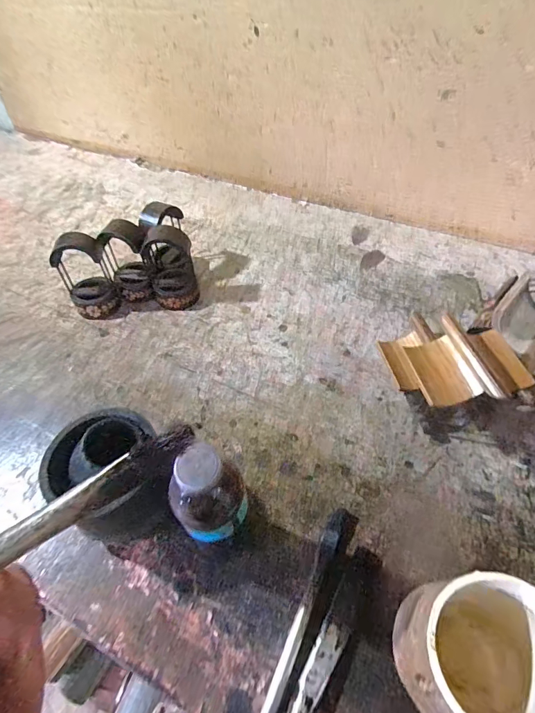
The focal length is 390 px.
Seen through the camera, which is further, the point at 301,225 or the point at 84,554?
the point at 301,225

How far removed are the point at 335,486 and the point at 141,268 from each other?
44.7 centimetres

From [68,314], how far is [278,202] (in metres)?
0.45

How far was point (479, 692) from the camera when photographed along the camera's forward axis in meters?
0.29

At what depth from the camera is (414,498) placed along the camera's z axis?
0.42 metres

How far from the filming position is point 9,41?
91.3 centimetres

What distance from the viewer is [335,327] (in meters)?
0.58

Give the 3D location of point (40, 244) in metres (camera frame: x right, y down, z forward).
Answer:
(-0.437, -0.216, 0.748)

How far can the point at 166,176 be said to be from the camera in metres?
0.87

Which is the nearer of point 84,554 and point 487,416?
point 84,554

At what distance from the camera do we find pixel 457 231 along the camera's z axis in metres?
0.68

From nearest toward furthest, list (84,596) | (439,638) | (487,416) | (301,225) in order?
(439,638), (84,596), (487,416), (301,225)

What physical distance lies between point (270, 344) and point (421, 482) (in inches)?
10.47

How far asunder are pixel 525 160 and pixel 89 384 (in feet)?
2.30

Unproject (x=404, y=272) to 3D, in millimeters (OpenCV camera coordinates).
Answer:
(224, -138, 636)

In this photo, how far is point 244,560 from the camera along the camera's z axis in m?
0.39

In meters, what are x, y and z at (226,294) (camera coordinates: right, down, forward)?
(-0.066, -0.101, 0.635)

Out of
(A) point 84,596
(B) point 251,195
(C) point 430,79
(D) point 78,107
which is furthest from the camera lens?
(D) point 78,107

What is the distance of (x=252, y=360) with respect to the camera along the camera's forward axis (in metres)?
0.55

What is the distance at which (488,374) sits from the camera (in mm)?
363

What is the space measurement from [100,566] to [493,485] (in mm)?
422

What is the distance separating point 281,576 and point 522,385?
0.30 metres

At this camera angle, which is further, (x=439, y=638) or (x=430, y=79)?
(x=430, y=79)
